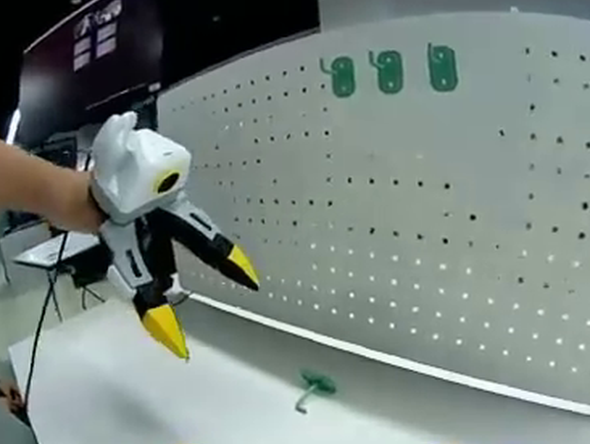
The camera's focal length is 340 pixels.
Which is at a greater distance from the camera, the upright pegboard near (498,202) or the hook near (313,386)?
A) the hook
B) the upright pegboard
Answer: A
between the spot at (186,125) and the spot at (134,364) which is further from camera
A) the spot at (186,125)
B) the spot at (134,364)
Answer: A
Tell me how far into the scene the spot at (39,263) sits, measured from the camera.
A) 39.4 centimetres
B) 25.8 centimetres
C) 59.9 centimetres
Answer: C
